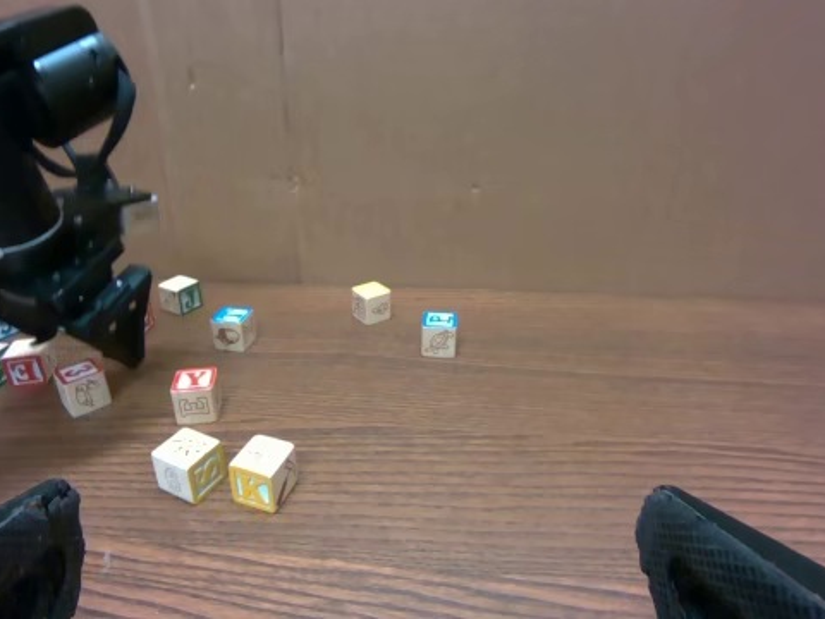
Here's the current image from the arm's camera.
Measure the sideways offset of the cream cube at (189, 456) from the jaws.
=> 112 mm to the left
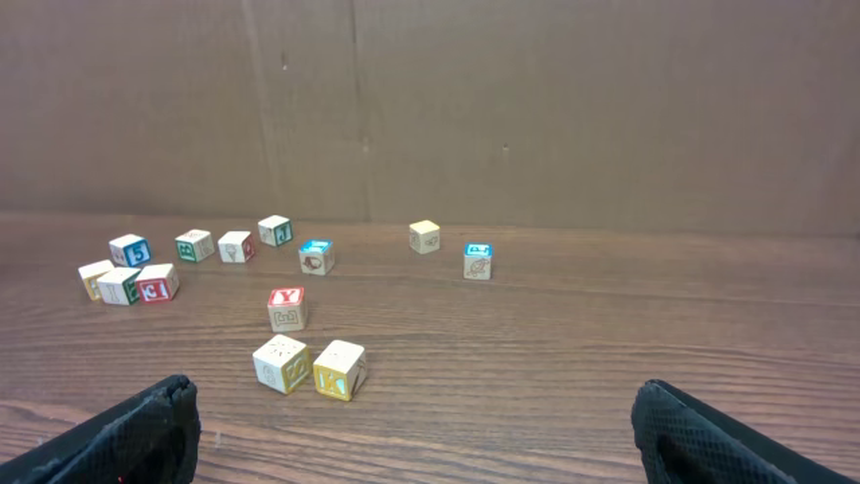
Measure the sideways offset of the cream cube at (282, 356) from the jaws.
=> 112 mm to the left
